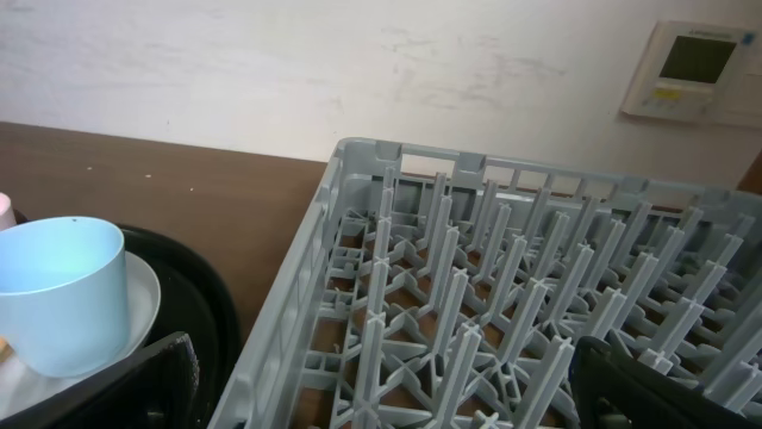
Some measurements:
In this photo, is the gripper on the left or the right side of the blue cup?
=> right
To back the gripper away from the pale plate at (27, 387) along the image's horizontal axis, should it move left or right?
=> right
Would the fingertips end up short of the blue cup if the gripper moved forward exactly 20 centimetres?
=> No.
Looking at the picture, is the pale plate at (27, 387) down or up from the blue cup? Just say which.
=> down
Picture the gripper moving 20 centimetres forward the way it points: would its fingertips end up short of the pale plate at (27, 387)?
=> No.
